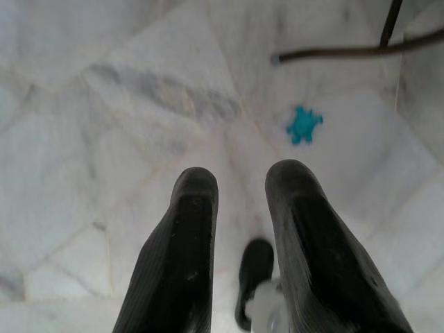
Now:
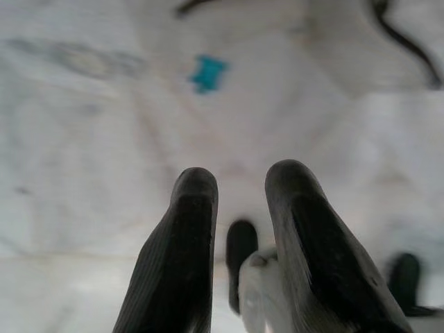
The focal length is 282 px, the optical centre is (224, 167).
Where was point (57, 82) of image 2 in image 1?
[144, 116]
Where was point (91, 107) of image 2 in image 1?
[178, 145]
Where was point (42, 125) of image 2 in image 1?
[124, 159]
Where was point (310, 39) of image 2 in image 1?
[400, 99]
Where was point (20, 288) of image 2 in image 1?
[89, 332]
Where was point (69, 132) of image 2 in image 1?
[153, 169]
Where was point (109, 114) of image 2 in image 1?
[198, 155]
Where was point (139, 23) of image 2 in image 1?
[234, 65]
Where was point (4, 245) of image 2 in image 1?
[73, 284]
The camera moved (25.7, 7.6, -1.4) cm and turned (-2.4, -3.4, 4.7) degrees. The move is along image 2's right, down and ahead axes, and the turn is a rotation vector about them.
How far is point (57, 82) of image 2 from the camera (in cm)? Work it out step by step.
In image 1: (144, 116)
Lens distortion: small
Corrected for the turn = (144, 116) rotated by (2.4, 3.4, -4.7) degrees = (157, 111)
Disparity in x = 157 - 57 = 100 px
Pixels from centre = 157 - 224 = -67 px
Depth = (focal length * move right - pixels from centre * move ahead) / disparity = (282 * 25.7 - (-67) * (-1.4)) / 100 = (7247.4 - 93.8) / 100 = 7153.6 / 100 = 71.5 cm
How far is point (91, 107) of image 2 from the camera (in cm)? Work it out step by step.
In image 1: (178, 145)
Lens distortion: small
Corrected for the turn = (178, 145) rotated by (2.4, 3.4, -4.7) degrees = (193, 136)
Disparity in x = 193 - 91 = 102 px
Pixels from centre = 193 - 224 = -31 px
Depth = (focal length * move right - pixels from centre * move ahead) / disparity = (282 * 25.7 - (-31) * (-1.4)) / 102 = (7247.4 - 43.4) / 102 = 7204 / 102 = 70.6 cm
